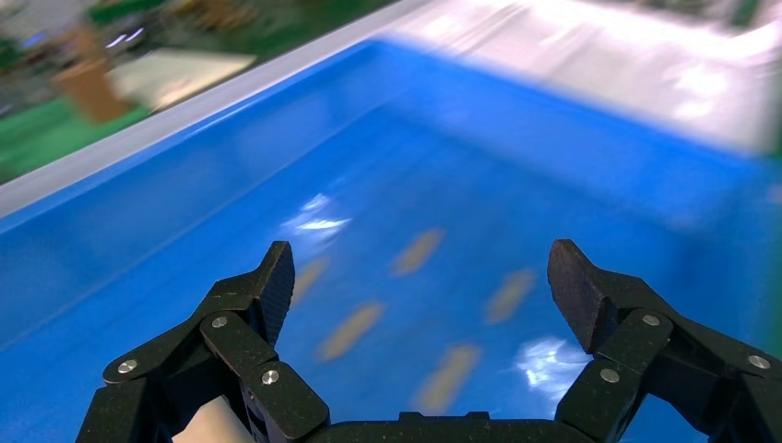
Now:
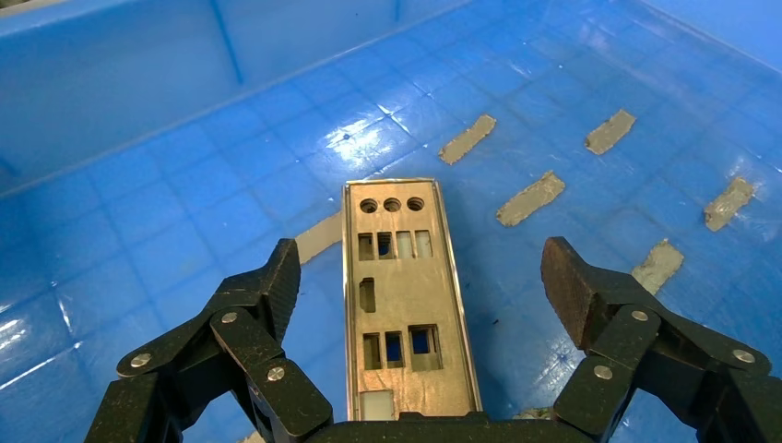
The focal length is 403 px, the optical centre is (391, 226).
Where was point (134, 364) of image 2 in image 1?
on the gripper
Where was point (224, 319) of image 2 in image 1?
on the gripper
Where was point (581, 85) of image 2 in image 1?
[382, 206]
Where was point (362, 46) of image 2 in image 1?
[197, 209]
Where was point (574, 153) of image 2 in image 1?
[375, 271]
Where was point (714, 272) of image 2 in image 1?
[483, 352]
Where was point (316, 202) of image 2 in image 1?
hidden
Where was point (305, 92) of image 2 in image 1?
[143, 264]
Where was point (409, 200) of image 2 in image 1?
hidden
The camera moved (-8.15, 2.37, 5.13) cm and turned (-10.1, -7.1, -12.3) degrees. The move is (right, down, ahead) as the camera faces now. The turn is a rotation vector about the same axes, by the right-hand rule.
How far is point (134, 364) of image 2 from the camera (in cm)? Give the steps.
Match in image 1: it moves with the camera, so can't triangulate
Estimated depth: about 9.2 cm
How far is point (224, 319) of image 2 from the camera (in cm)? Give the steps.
Match in image 1: it moves with the camera, so can't triangulate
Estimated depth: about 10.5 cm
